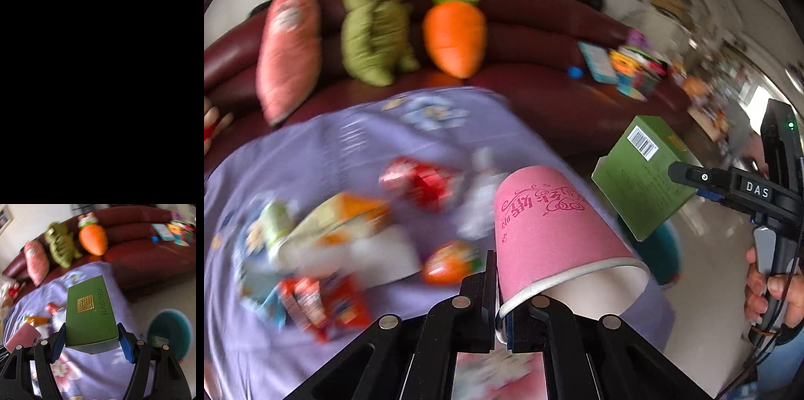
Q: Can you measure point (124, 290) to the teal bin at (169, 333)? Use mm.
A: About 398 millimeters apart.
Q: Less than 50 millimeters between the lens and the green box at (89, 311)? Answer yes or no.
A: no
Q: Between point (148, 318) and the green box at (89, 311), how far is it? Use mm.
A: My estimate is 780 millimeters.
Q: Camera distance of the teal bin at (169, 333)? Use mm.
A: 349 millimeters.
